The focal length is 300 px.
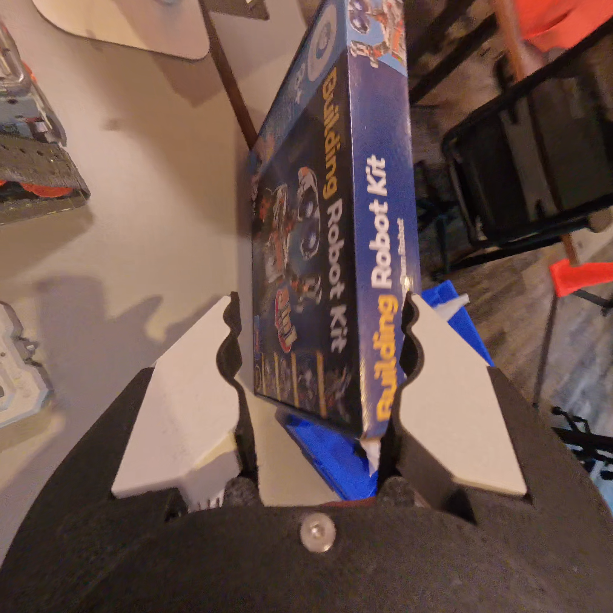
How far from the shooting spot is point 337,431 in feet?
0.660

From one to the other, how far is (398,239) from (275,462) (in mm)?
312

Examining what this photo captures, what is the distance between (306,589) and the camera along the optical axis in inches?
1.61

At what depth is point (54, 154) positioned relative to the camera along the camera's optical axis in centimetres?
27.8

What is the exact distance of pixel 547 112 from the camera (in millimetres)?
942

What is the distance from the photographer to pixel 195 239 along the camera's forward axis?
14.48 inches

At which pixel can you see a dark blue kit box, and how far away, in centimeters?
(335, 234), 21.4 centimeters

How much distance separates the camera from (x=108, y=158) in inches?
13.29

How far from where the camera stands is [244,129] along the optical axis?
1.380 feet

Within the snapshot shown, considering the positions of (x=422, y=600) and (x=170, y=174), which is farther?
(x=170, y=174)

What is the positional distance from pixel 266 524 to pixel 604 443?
7.763 ft

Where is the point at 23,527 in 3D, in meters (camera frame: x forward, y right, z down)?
(0.054, -0.049, 0.039)

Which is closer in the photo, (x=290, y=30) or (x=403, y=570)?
(x=403, y=570)

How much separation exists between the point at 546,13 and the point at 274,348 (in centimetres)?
153.3

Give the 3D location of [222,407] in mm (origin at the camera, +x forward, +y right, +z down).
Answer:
(75, -21, 26)

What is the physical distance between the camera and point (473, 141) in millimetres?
1150

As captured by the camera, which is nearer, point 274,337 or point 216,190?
point 274,337

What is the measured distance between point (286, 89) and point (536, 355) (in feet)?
8.777
